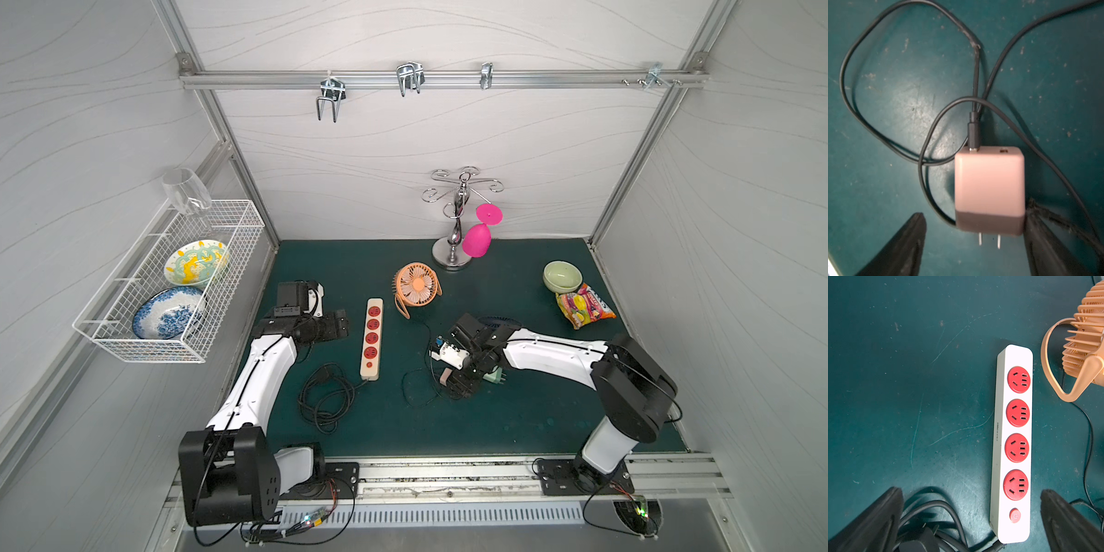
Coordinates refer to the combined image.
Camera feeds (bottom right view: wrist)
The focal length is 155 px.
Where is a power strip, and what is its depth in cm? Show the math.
Position in the image: (1015, 443)
Opposite edges: (993, 443), (1031, 444)
Size in the image = sqrt((1031 - 993)**2 + (444 - 443)**2) = 38 px
Physical size ~ 5.0 cm
Depth = focal length * physical size / size in the image = 155 * 5.0 / 38 = 20.4 cm
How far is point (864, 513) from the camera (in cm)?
7.7
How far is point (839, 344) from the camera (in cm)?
19.1
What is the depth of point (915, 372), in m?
0.211
